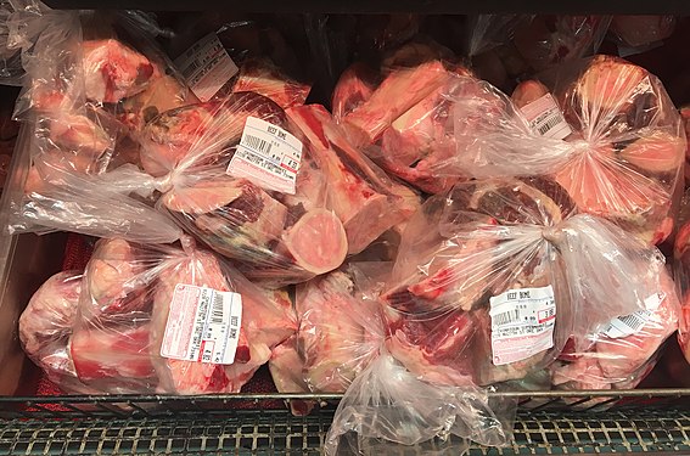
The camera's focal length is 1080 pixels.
Where along the depth axis is the label with numbers at 202,325, counting from the camera in centimetres? Tell me briefly. -> In this image, the depth of the label with numbers at 202,325 is roughly 95.4 centimeters.
